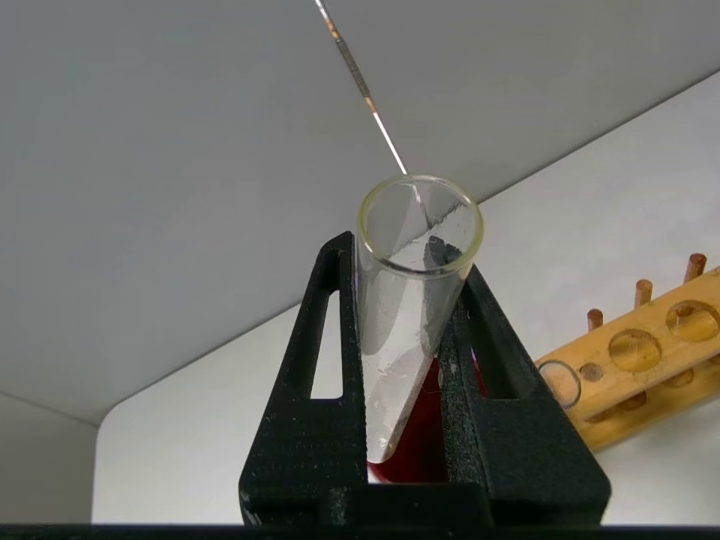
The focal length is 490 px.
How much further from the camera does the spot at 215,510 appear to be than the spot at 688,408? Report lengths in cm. About 9.2 cm.
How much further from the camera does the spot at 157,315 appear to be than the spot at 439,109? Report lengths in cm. About 6.9 cm.
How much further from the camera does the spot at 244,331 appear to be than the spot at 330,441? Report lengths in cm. About 39.5 cm.
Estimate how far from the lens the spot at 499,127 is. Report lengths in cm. About 37.8 cm.
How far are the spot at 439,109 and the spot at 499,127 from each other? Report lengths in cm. About 6.0 cm.
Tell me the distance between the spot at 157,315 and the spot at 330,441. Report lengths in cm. About 38.3 cm.
